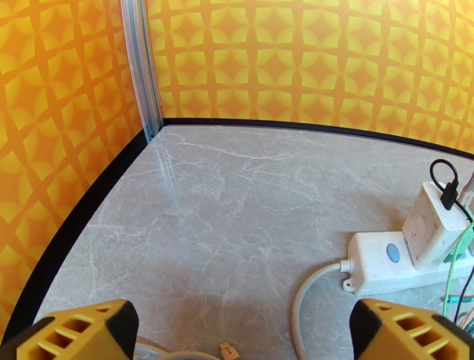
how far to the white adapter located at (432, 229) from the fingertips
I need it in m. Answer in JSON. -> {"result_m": 0.147}
